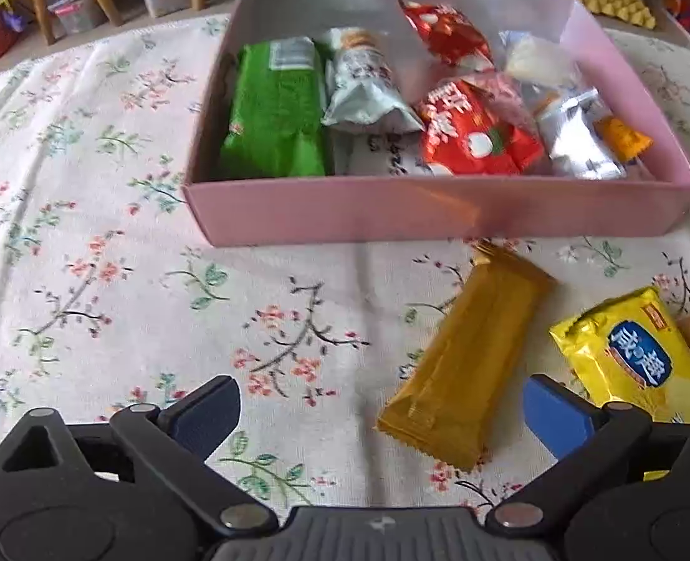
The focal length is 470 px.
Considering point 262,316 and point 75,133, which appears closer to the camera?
point 262,316

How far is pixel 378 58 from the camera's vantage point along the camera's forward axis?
0.220 metres

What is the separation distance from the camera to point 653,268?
0.206 meters

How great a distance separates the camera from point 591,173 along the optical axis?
0.187m

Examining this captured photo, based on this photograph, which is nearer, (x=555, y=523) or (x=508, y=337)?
(x=555, y=523)

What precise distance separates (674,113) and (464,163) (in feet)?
0.745

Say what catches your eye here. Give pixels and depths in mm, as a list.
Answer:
- pink box (435, 213): 197 mm
- gold snack bar (463, 357): 177 mm

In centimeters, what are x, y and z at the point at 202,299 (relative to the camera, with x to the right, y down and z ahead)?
(-6.4, 0.8, 20.1)

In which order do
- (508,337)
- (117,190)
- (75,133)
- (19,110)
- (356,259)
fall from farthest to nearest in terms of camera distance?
(19,110)
(75,133)
(117,190)
(356,259)
(508,337)

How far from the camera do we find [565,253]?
0.212 meters

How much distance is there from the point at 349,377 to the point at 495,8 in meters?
0.279

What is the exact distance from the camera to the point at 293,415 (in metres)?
0.175

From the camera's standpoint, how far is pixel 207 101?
0.656 ft

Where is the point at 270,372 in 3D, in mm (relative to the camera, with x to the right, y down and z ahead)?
(-30, 37, 184)

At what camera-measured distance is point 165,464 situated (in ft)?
0.241

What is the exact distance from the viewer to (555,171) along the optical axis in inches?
7.81

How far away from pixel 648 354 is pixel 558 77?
16.5 cm
